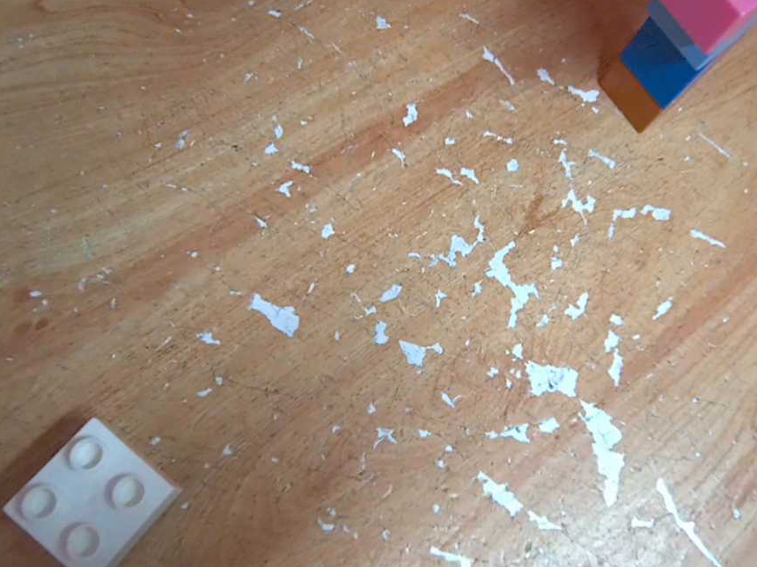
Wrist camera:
### The white lego brick at column 96, row 497 narrower than 20 mm?
no

### With the wrist camera held in place, toward which side should the white lego brick at column 96, row 497 be moved to centre it horizontally in the image?
right

